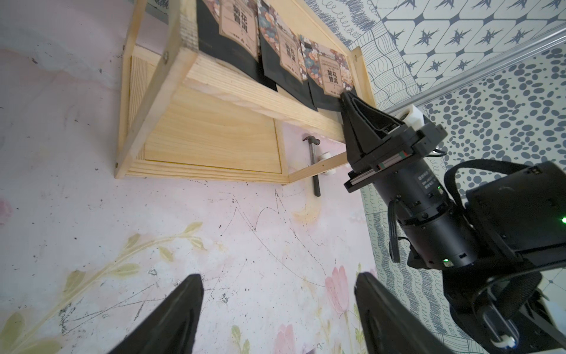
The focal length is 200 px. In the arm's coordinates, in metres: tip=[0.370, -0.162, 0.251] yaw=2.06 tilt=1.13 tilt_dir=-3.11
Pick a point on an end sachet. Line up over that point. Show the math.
End sachet: pixel (332, 71)
Where the gripper would land: (154, 283)
Gap right in the picture ≈ 0.098 m
Gap up in the picture ≈ 0.232 m
Picture right, in the arm's axes = (cos(yaw), sin(yaw)) = (cos(2.06), sin(2.06)) = (-0.470, 0.883)
Picture up, in the arm's axes = (-sin(yaw), cos(yaw)) = (-0.883, -0.470)
Move = gap right * picture right + gap up * picture up = 0.098 * (-0.470, 0.883) + 0.232 * (-0.883, -0.470) = (-0.251, -0.023) m
New position = tip + move = (0.370, -0.162) + (-0.251, -0.023) = (0.119, -0.185) m
Length of the move = sqrt((-0.251)^2 + (-0.023)^2) = 0.252 m
Lined up already (within 0.02 m)? 0.252 >= 0.02, so no
